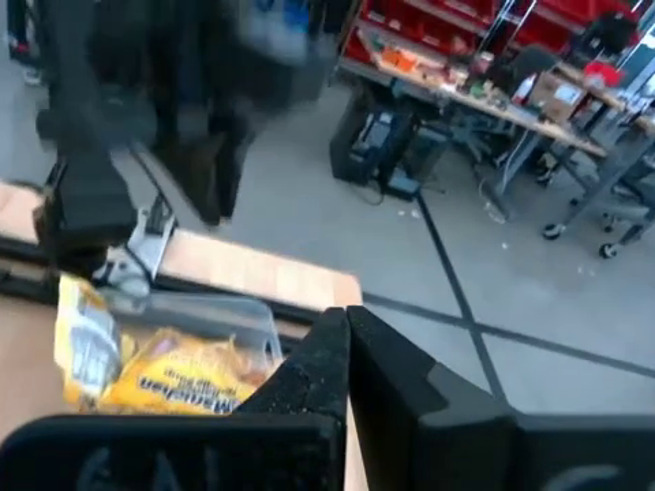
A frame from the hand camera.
Query: I'm trying to figure out how much farther back the spot at <324, 109> is than the spot at <176, 255>. Any idea? Use m.
Result: about 3.02 m
Query: How far into the scene is the spot at <375, 272>, counting from the camera? Use m.
Result: about 2.25 m
Query: How far is the spot at <393, 237> from me, looking through this camera? Use m.
Result: about 2.57 m
